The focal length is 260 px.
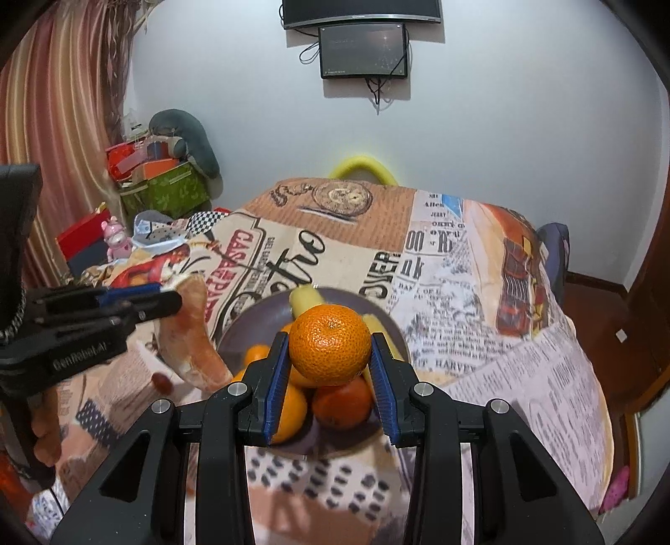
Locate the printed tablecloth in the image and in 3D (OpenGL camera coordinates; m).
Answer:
(482, 294), at (0.217, -0.023, -0.317)

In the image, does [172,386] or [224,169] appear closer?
[172,386]

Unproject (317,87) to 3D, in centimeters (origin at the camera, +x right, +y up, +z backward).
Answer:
(-4.7, 92.7, -101.9)

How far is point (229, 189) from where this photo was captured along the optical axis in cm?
150.7

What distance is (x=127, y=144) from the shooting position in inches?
46.63

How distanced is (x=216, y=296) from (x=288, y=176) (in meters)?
1.186

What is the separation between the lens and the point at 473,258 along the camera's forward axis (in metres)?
0.367

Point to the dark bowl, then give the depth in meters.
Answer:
(256, 319), 0.285 meters

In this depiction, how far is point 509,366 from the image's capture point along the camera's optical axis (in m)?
0.226

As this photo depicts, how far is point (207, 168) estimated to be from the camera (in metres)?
1.338

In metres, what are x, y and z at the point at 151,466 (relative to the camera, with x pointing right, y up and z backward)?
(-0.041, -0.044, -0.038)

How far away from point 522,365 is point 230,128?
1.619 meters

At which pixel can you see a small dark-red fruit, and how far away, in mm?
[161,380], 221 mm

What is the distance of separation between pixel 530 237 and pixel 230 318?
57.9 cm

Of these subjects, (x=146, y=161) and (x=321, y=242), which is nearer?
(x=321, y=242)

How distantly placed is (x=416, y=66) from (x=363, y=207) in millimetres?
921

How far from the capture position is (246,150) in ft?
4.331

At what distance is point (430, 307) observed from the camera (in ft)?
1.051

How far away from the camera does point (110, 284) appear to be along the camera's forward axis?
322 mm

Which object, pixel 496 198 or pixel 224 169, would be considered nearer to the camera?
pixel 496 198

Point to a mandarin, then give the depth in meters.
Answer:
(330, 350), 0.096 meters
